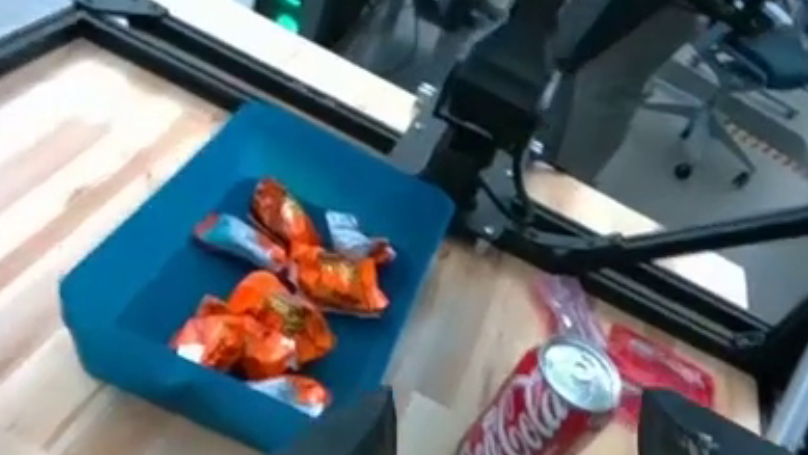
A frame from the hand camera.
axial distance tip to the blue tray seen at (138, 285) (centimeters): 33.9
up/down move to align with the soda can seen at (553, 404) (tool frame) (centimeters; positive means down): 12.9
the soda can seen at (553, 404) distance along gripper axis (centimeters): 24.6
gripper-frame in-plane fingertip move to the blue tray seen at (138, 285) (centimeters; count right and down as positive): (-23.4, 8.9)
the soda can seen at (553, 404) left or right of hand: right
